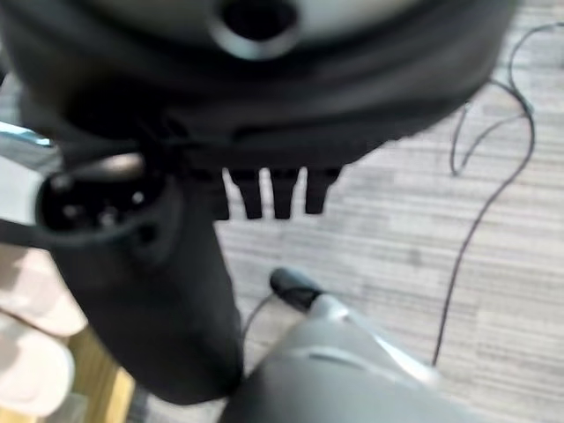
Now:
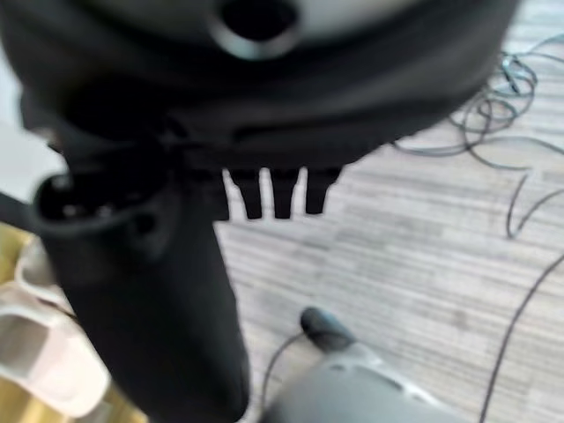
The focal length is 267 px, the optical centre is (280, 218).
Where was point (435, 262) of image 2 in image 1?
[389, 207]
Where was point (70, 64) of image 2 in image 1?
on the gripper
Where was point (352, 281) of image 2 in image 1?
[314, 237]
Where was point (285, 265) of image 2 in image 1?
[245, 232]
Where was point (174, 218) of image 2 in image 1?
on the gripper
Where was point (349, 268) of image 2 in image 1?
[309, 225]
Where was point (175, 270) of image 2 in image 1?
on the gripper
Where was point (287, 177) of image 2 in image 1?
on the gripper
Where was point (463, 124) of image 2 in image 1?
hidden
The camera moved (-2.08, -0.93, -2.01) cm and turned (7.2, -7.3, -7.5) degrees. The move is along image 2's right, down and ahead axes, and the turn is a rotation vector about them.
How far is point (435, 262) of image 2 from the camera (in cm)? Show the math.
Match in image 1: (389, 207)
Lens distortion: small
Corrected for the turn = (389, 207) rotated by (-7.2, 7.3, 7.5) degrees = (430, 259)
Disparity in x = 430 - 435 = -5 px, too small to triangulate
Depth by eye: about 55.0 cm
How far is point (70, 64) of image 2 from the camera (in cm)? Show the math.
Match in image 1: it moves with the camera, so can't triangulate
Depth by eye: about 4.3 cm
